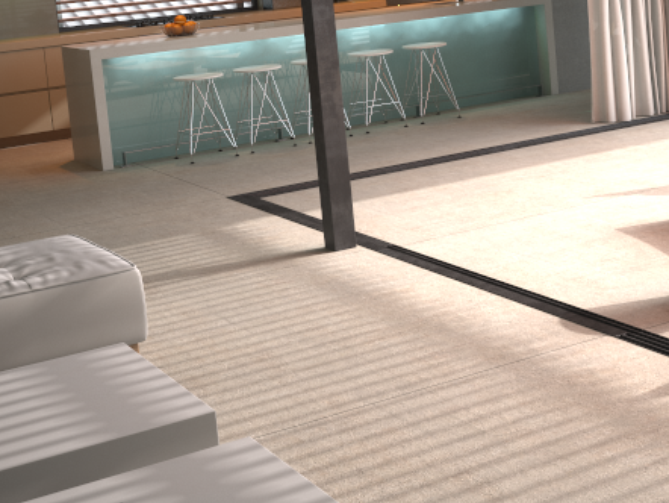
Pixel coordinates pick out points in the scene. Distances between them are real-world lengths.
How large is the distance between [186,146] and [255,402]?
5950 mm

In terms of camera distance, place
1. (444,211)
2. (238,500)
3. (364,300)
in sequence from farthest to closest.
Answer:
(444,211) → (364,300) → (238,500)

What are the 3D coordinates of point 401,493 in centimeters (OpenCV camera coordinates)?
(20, 68, 396)

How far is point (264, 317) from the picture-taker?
5888 millimetres

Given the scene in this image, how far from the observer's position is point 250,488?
3496 millimetres

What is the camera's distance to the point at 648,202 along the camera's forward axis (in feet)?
23.9

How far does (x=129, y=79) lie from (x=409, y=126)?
7.29ft

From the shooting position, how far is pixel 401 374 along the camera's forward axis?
4.95 meters

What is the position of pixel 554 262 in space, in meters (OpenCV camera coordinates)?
(1.03, 0.06, 6.28)

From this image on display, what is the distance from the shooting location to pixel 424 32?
1132 cm

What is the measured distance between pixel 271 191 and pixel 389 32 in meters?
3.02

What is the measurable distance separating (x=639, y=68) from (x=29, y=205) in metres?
4.52

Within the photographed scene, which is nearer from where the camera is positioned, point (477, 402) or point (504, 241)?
point (477, 402)

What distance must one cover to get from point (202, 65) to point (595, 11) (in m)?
3.09

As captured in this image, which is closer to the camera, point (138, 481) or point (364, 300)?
point (138, 481)

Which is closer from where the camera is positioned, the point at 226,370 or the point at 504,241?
the point at 226,370

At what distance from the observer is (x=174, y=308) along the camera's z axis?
244 inches

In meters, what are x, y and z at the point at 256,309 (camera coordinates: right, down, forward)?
(-0.33, 0.25, 6.02)

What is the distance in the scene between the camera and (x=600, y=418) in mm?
4304

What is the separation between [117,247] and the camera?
7.56m

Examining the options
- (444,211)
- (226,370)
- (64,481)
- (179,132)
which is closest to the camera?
(64,481)

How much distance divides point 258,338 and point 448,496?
184 centimetres

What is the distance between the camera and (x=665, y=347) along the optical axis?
192 inches
